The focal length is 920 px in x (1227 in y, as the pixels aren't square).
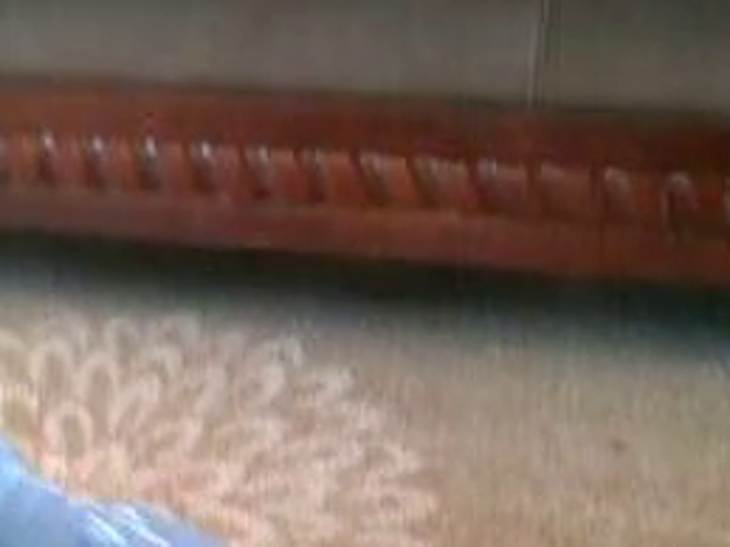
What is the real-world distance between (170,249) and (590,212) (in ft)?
1.29

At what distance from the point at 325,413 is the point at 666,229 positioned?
0.796ft

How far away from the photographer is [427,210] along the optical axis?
62.6 centimetres

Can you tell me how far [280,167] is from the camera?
2.070 feet

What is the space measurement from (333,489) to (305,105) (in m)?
0.20

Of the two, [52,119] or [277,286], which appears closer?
[52,119]

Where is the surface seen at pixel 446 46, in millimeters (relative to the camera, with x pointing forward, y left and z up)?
(612, -51, 110)

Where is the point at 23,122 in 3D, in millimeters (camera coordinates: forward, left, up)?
(643, 246, 81)

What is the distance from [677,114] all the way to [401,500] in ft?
0.84

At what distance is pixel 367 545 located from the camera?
532 mm

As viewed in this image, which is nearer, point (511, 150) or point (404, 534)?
point (404, 534)

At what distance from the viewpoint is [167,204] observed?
0.64 meters

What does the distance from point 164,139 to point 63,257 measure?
240 millimetres

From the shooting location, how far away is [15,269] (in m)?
0.80

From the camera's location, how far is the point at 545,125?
61.3 cm

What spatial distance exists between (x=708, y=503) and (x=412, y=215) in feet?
0.76

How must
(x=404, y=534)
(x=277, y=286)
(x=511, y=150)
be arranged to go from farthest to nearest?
(x=277, y=286) → (x=511, y=150) → (x=404, y=534)

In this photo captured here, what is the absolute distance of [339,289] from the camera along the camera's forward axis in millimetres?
784

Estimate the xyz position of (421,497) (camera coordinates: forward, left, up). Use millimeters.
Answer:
(569, -33, -105)

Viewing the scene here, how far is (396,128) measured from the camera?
620mm

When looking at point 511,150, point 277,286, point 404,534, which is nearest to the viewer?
point 404,534

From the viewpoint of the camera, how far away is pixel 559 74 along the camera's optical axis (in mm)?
611
